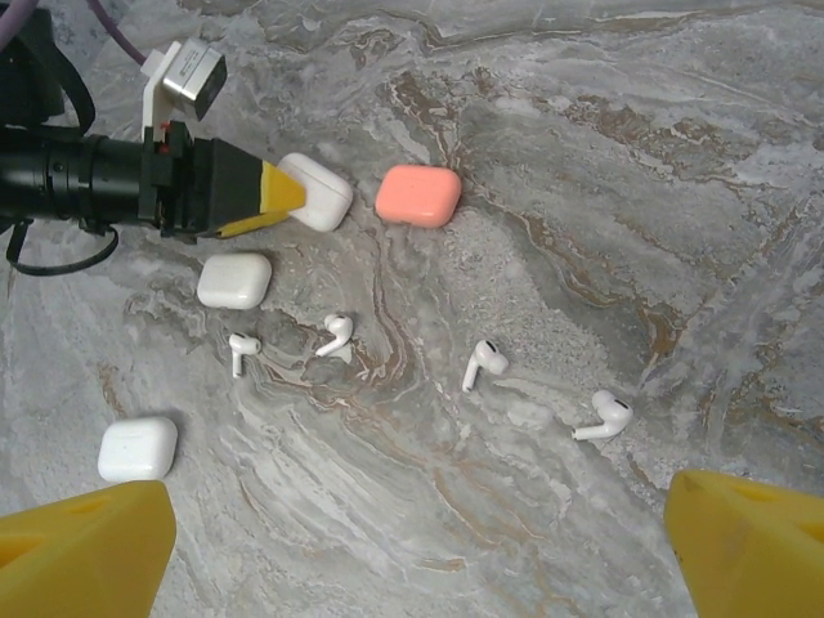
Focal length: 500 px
width across the coral case located at <417, 196> - 60 mm.
direct distance the white case located at <316, 192>–the coral case located at <417, 196> - 81 mm.
